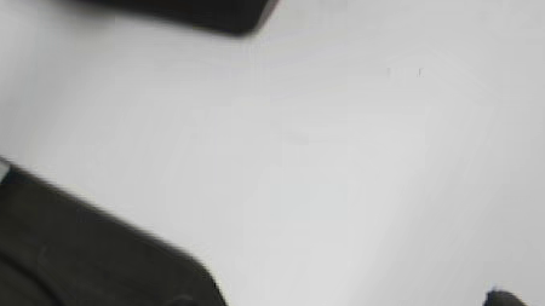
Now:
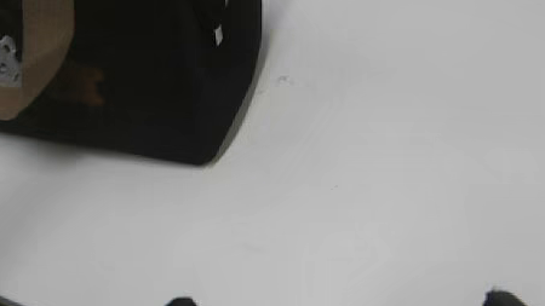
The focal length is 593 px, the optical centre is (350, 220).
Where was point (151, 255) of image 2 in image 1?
[188, 139]
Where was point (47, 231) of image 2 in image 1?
[77, 104]
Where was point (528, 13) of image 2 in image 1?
out of view
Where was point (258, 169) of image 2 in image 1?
[306, 42]
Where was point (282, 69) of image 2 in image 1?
out of view
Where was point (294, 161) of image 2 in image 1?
[348, 33]
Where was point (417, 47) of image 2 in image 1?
out of view
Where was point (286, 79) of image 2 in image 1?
out of view
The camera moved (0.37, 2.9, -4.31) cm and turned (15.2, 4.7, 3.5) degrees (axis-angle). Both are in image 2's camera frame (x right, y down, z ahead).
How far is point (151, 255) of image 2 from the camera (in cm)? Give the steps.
Same point in image 1: (188, 139)
Lens distortion: small
With the camera's turn undone = (188, 139) rotated by (-15.2, -4.7, -3.5) degrees = (134, 309)
Parallax in y = 309 - 255 = 54 px
Pixels from centre = 309 - 220 = 89 px
Depth = (focal length · move down - pixels from centre · move ahead) / parallax = (593 · 2.9 - 89 · (-4.31)) / 54 = (1719.7 - (-383.59)) / 54 = 2103.29 / 54 = 38.9 cm
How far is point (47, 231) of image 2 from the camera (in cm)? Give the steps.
Same point in image 1: (77, 104)
Lens distortion: small
With the camera's turn undone = (77, 104) rotated by (-15.2, -4.7, -3.5) degrees = (17, 280)
Parallax in y = 280 - 231 = 49 px
Pixels from centre = 280 - 220 = 60 px
Depth = (focal length · move down - pixels from centre · move ahead) / parallax = (593 · 2.9 - 60 · (-4.31)) / 49 = (1719.7 - (-258.6)) / 49 = 1978.3 / 49 = 40.4 cm
